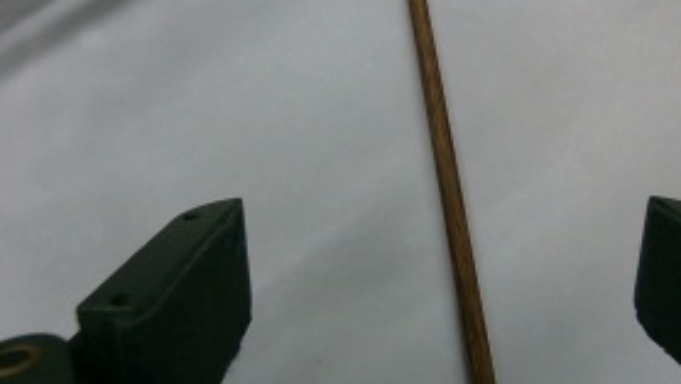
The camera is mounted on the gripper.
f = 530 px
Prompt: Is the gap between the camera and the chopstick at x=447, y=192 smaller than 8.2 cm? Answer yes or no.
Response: no

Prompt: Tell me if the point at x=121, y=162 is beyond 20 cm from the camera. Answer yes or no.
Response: no

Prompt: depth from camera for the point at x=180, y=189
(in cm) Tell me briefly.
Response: Depth: 15.0 cm.

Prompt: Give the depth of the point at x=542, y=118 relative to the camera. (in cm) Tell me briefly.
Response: Estimated at 14.9 cm.

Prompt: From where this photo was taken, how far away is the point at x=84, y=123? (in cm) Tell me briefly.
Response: 15.2 cm.

